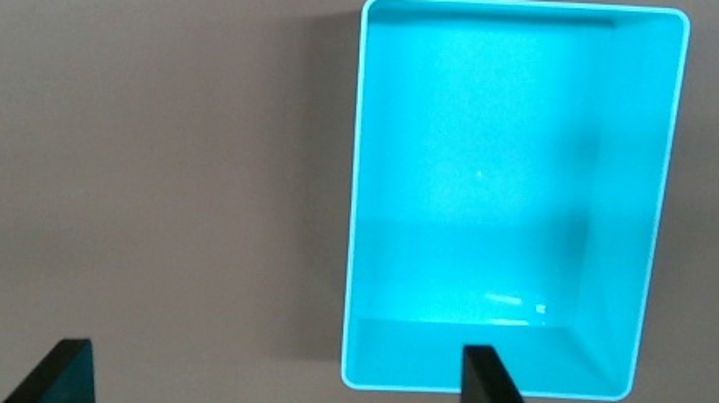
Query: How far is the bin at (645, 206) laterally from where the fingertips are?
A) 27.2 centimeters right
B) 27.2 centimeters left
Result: A
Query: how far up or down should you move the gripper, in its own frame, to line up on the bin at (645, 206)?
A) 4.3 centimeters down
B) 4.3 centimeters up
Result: A
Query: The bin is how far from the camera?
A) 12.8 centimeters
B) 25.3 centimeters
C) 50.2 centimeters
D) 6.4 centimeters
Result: C
